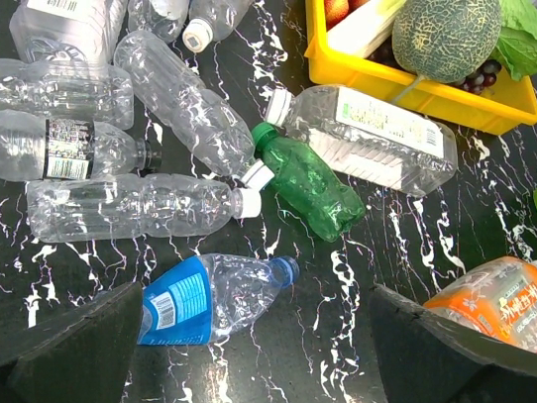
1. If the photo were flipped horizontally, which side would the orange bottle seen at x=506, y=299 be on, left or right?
left
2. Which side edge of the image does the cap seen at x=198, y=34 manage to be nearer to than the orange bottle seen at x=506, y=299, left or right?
left
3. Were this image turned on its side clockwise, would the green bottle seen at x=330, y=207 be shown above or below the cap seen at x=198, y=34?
below
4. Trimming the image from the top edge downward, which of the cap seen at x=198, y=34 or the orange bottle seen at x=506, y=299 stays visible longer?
the orange bottle
